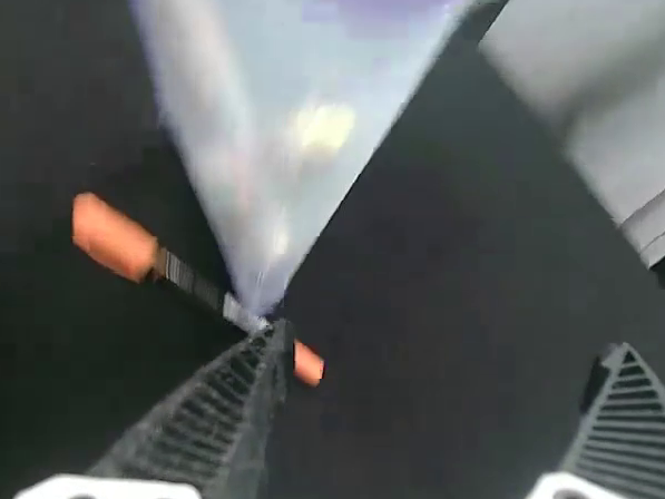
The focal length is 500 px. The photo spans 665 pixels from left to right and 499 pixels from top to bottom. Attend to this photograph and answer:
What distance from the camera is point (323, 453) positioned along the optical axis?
0.833ft

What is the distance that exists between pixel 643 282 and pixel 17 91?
48.5 cm

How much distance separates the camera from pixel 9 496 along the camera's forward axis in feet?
0.62

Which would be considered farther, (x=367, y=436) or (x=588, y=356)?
(x=588, y=356)

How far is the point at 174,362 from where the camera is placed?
23.6 centimetres

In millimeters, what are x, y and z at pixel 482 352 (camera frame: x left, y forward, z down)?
(-98, 329, 67)

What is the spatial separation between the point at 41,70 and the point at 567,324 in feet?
1.23

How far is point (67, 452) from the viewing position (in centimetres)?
20.4

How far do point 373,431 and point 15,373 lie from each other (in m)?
0.17

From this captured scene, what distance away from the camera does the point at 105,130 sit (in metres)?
0.26

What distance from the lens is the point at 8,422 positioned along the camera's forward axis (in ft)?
0.65

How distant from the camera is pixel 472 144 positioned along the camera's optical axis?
0.41 metres

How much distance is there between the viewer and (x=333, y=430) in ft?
0.85

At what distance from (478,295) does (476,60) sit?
232mm

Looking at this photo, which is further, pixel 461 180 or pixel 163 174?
pixel 461 180

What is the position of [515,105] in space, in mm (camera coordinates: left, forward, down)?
(-166, 460, -131)

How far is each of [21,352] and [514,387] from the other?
27.9 cm

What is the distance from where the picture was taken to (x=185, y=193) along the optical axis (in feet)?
0.89

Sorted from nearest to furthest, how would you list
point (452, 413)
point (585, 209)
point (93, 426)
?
point (93, 426)
point (452, 413)
point (585, 209)

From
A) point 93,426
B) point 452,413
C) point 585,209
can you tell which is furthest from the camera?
point 585,209

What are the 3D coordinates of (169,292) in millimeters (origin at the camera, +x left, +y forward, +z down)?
(79, 247, 21)

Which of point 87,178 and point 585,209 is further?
point 585,209
